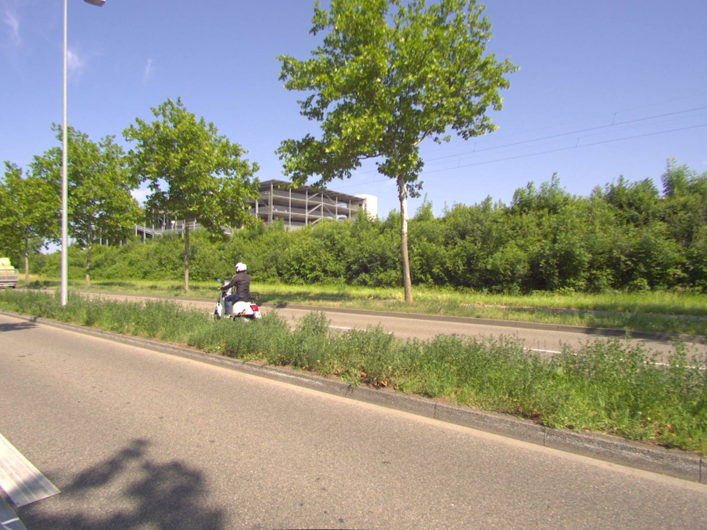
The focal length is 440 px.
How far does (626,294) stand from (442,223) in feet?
52.1

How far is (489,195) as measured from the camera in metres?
31.8

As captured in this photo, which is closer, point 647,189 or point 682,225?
point 682,225

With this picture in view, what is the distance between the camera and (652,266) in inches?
832

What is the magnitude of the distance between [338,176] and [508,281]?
11.1m

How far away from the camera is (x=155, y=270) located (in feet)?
171

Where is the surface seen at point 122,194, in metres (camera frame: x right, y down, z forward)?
(-17.72, -5.24, 32.64)

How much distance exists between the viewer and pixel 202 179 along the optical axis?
23217mm

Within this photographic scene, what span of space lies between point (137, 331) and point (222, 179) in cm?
1660

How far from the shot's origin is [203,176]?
80.0ft

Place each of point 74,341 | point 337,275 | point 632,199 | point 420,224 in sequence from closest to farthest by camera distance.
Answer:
point 74,341
point 632,199
point 337,275
point 420,224

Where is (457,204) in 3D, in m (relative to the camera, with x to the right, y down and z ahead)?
(8.19, -4.64, 35.58)

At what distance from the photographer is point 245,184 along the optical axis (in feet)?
84.5

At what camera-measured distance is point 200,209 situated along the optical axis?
23779 millimetres

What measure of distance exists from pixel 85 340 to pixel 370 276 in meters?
22.1

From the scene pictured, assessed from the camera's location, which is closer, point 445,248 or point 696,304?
point 696,304

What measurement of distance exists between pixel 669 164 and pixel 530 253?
34.4ft

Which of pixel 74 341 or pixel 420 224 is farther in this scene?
pixel 420 224

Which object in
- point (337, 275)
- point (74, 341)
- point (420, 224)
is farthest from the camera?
point (420, 224)

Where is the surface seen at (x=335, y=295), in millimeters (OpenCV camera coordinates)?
(-1058, 1689, 24879)

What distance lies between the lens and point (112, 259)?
5989 cm

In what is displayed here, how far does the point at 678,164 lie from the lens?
26.4m

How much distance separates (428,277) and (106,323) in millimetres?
19789
